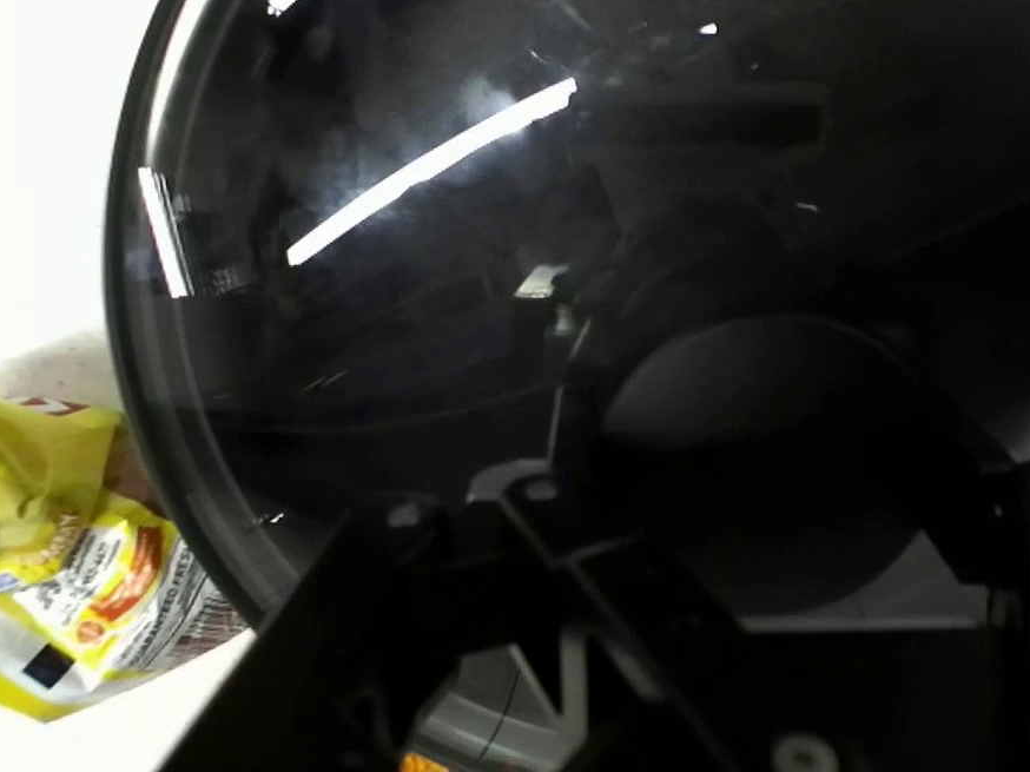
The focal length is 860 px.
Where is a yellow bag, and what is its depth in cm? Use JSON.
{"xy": [4, 538], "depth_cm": 22.3}
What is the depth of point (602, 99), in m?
0.23
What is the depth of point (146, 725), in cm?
32.5
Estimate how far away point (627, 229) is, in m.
0.23
